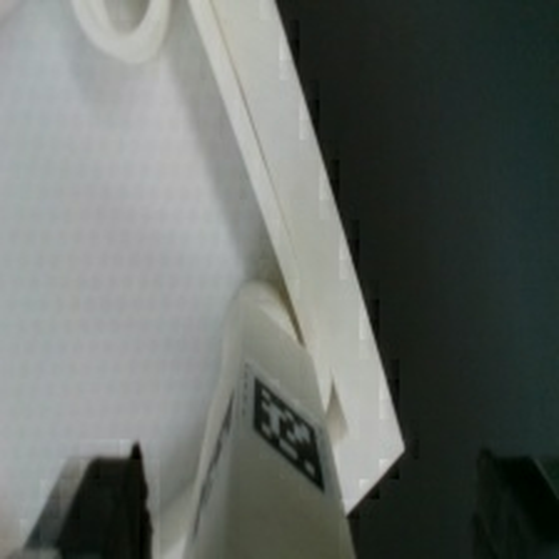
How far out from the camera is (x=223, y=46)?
14.8 cm

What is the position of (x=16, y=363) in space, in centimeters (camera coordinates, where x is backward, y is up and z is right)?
(-17.8, -2.2, -12.1)

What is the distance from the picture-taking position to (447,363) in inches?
8.29

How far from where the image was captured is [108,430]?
7.38 inches

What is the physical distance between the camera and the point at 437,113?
0.19 m

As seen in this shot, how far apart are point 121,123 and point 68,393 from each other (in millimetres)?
74

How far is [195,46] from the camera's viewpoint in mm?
173

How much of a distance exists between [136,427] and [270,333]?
0.08 m

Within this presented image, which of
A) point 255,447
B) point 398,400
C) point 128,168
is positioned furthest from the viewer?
point 398,400

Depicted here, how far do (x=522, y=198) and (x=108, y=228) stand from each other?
0.20 m

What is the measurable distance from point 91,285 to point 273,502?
0.13 metres

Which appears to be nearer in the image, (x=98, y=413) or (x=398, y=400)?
(x=98, y=413)

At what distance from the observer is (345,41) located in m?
0.18

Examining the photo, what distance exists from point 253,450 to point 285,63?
94 millimetres

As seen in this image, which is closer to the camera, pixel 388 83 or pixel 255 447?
pixel 255 447

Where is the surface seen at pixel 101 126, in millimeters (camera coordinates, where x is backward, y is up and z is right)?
(-171, 36, -79)

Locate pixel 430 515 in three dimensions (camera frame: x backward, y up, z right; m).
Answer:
(-0.221, -0.075, 0.082)

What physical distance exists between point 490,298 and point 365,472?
0.292 feet

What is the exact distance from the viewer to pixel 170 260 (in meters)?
0.18

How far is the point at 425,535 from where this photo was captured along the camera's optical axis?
0.728 feet

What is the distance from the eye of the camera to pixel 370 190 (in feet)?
0.63

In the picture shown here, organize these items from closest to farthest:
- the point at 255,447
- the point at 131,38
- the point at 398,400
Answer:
1. the point at 255,447
2. the point at 131,38
3. the point at 398,400
